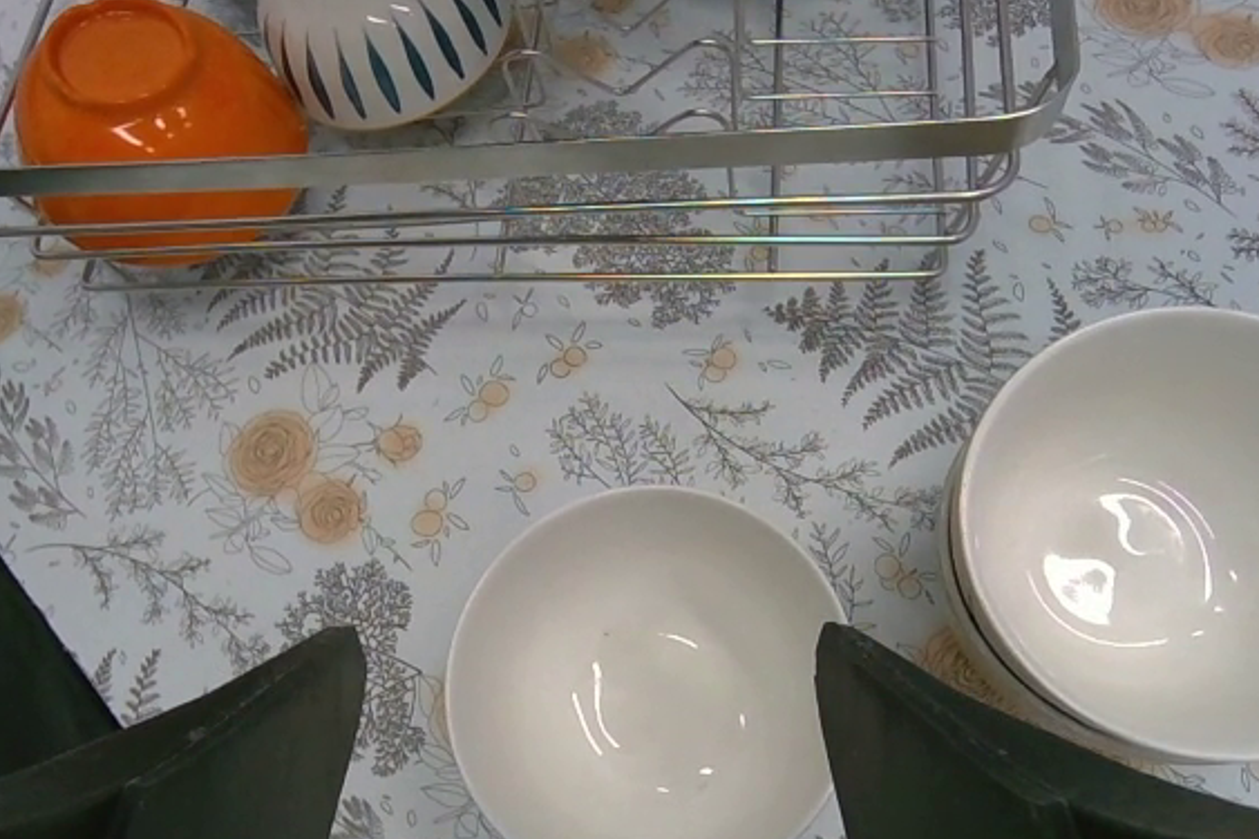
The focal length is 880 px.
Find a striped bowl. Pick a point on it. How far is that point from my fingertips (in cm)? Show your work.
Where the fingertips would meet: at (587, 646), depth ~ 14.9 cm
Striped bowl: at (374, 59), depth ~ 35.6 cm
Forward = object depth - fingertip depth = 35.6 - 14.9 = 20.7 cm
Right of the fingertips ~ -8.9 cm
Down from the fingertips ~ -21.3 cm
Distance = sqrt(forward**2 + right**2 + down**2) = sqrt(20.7**2 + (-8.9)**2 + (-21.3)**2) = 31.0 cm
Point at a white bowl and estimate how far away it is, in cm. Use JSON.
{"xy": [631, 708], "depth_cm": 30.9}
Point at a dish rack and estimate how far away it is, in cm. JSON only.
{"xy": [826, 137], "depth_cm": 24.6}
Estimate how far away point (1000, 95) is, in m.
0.375
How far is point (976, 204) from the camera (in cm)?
34.8
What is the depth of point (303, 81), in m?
0.371
